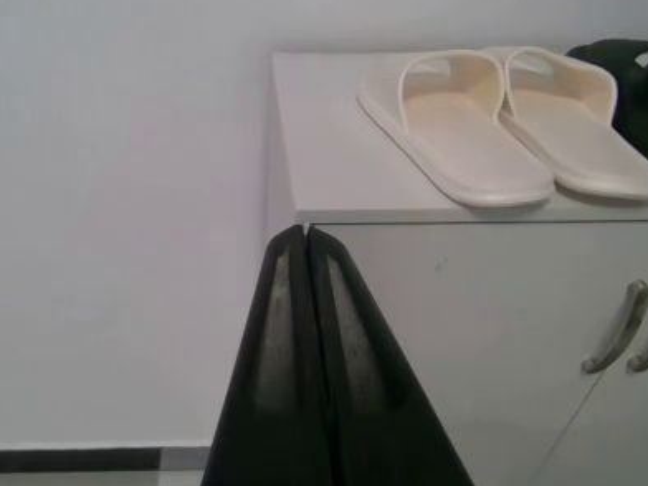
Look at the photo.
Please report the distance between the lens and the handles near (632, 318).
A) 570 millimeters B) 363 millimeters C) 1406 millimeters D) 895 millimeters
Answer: B)
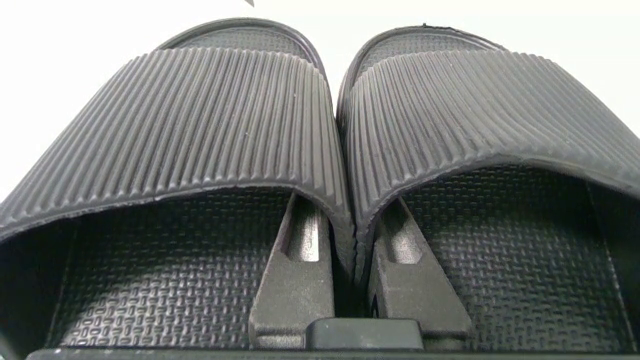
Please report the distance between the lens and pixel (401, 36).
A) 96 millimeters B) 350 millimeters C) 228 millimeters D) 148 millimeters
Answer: D)
